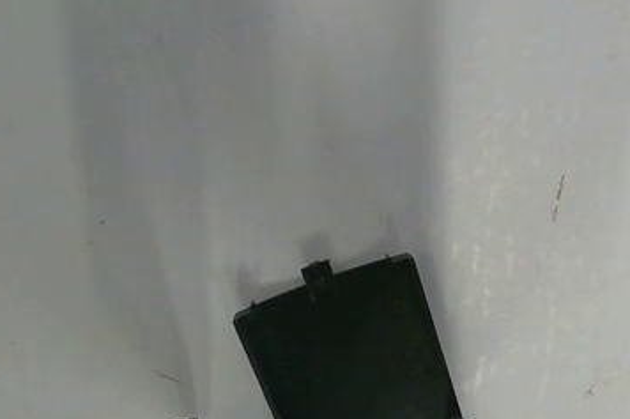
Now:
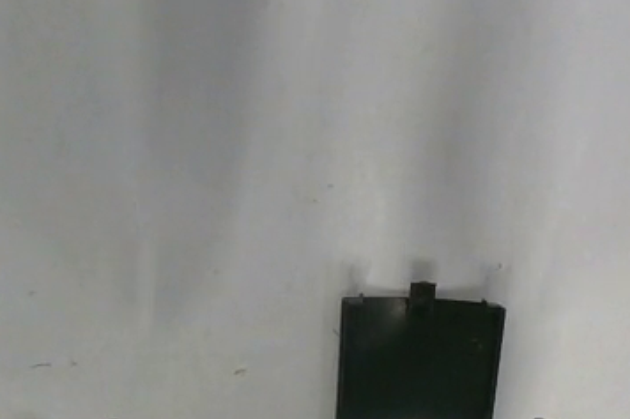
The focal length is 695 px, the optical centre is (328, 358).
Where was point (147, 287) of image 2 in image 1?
out of view
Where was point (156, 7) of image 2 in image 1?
out of view
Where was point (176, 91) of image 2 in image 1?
out of view
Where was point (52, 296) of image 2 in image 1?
out of view
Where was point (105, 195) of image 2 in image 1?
out of view
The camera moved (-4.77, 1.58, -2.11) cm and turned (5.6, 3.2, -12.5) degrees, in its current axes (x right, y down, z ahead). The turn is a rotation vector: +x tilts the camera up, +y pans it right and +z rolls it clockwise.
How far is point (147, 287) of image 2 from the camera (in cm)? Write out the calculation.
In image 1: out of view, so can't triangulate
Depth ≈ 16.5 cm
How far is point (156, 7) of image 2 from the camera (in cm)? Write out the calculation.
In image 1: out of view, so can't triangulate
Depth ≈ 14.7 cm
